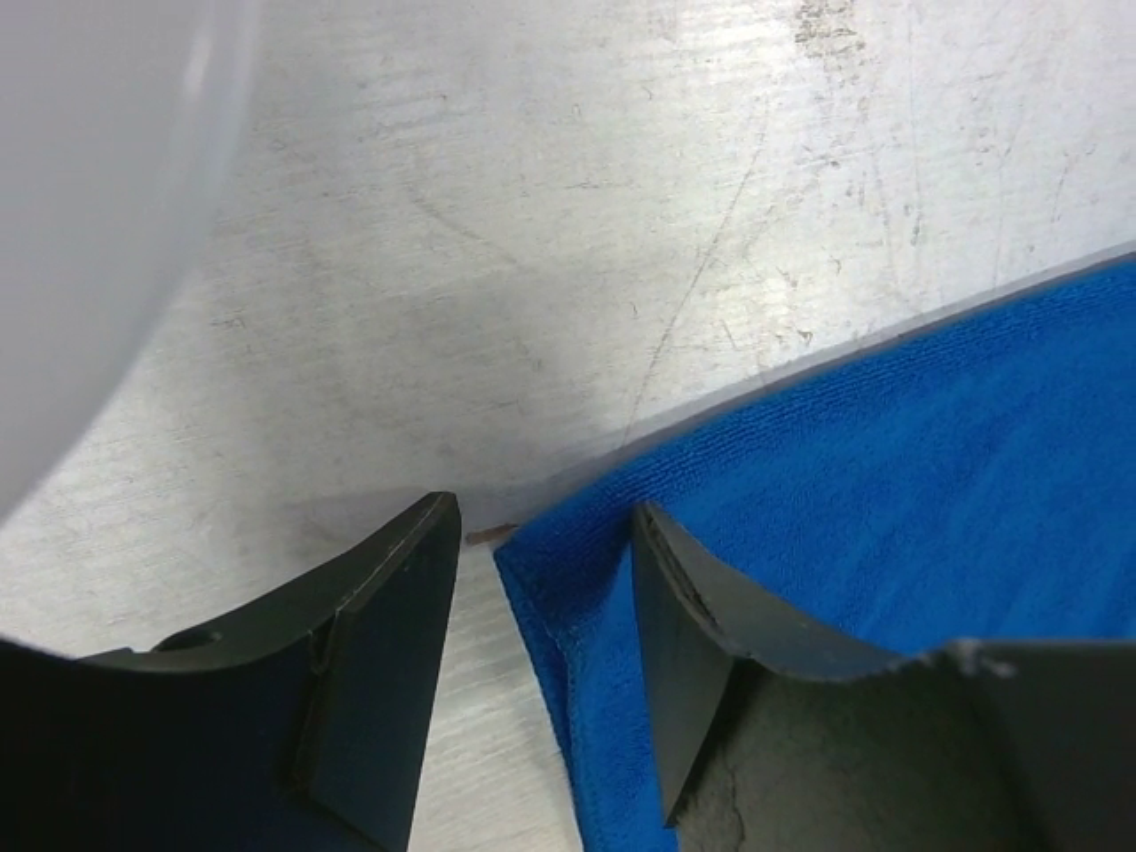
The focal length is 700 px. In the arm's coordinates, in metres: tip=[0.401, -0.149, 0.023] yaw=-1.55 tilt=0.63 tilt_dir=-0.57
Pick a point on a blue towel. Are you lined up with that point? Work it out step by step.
Blue towel: at (929, 492)
Going straight down, the gripper lands at: (524, 492)
Error right in the picture ≈ 0.127 m
Error up in the picture ≈ -0.022 m
Picture right, in the arm's axes = (cos(yaw), sin(yaw)) = (cos(-1.55), sin(-1.55)) = (0.021, -1.000)
Picture up, in the arm's axes = (-sin(yaw), cos(yaw)) = (1.000, 0.021)
Move = error right * picture right + error up * picture up = 0.127 * (0.021, -1.000) + (-0.022) * (1.000, 0.021) = (-0.019, -0.127) m
Goal = tip + move = (0.401, -0.149) + (-0.019, -0.127) = (0.382, -0.276) m
Length of the move = sqrt((-0.019)^2 + (-0.127)^2) = 0.128 m
Lined up (within 0.02 m)? 0.128 >= 0.02, so no
